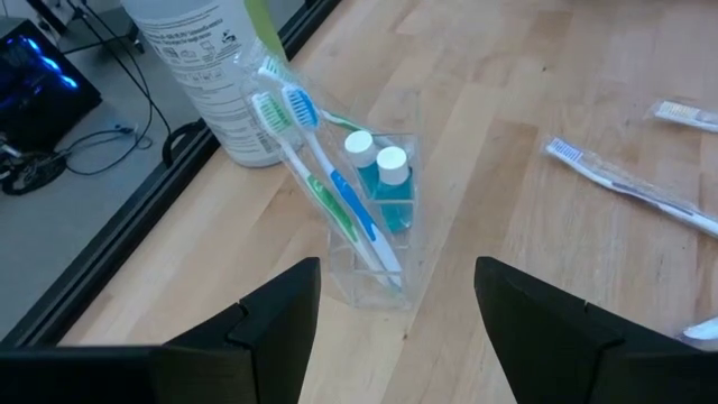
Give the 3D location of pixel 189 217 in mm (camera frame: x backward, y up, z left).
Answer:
(-399, -13, 191)

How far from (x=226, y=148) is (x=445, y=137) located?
0.24m

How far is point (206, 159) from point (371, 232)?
0.27 metres

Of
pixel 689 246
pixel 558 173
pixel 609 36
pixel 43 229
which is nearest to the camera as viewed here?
pixel 689 246

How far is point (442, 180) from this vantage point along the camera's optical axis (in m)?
0.37

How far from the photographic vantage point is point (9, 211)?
67.48 inches

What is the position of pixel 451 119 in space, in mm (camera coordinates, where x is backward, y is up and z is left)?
(-408, 97, -101)

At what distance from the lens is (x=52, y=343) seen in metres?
0.34

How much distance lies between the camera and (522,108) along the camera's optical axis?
0.40 m

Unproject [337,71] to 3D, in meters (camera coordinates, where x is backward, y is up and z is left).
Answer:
(-0.493, 0.182, 0.034)

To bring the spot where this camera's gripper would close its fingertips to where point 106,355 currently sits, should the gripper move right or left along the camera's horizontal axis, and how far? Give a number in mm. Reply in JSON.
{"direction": "left", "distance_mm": 36}

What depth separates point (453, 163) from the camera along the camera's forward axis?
0.38 meters

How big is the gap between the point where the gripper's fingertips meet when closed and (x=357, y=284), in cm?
21.8

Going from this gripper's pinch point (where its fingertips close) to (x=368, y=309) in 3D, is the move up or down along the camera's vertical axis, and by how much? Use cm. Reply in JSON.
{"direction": "down", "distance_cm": 6.9}

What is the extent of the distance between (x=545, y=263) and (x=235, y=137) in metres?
0.32

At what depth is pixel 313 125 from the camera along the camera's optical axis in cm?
24.1

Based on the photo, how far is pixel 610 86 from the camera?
1.289 feet

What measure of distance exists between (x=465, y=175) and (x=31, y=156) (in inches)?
92.95

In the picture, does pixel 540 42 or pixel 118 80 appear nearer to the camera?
pixel 540 42

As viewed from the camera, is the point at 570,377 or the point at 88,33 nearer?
the point at 570,377

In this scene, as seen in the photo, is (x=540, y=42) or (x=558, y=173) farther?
(x=540, y=42)

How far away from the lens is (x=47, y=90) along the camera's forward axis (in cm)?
187.0

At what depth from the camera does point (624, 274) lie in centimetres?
28.6

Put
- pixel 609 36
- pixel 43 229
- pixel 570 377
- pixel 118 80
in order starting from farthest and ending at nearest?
pixel 118 80
pixel 43 229
pixel 609 36
pixel 570 377

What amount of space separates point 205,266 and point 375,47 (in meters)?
0.36

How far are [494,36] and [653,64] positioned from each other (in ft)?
0.59

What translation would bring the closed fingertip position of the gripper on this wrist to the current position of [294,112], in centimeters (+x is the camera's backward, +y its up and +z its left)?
(-12.8, 8.0, 5.4)
